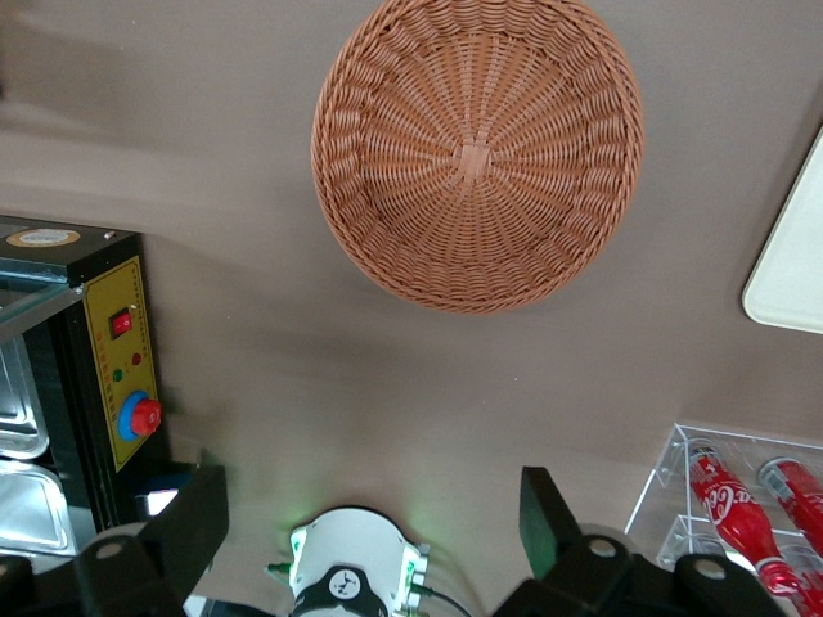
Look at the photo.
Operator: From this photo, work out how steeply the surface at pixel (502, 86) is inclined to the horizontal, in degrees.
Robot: 1
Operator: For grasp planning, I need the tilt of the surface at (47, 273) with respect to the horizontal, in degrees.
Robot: 15
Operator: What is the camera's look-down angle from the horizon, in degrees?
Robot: 66
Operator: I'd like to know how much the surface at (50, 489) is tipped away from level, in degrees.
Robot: 11
